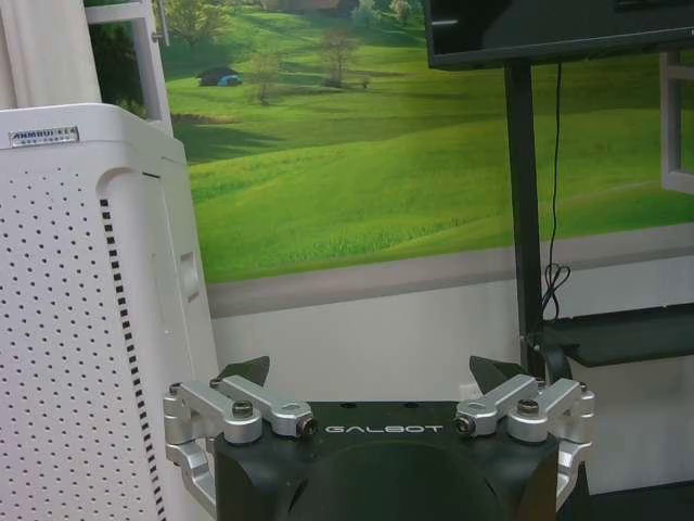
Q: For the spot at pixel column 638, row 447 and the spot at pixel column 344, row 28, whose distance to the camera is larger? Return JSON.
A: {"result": "spot at pixel column 638, row 447"}
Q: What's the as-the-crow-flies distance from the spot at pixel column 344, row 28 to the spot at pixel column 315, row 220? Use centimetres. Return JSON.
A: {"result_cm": 44.3}
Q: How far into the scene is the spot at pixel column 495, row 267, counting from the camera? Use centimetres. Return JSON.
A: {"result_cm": 107.3}
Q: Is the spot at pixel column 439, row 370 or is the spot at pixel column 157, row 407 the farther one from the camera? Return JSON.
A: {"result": "spot at pixel column 439, row 370"}
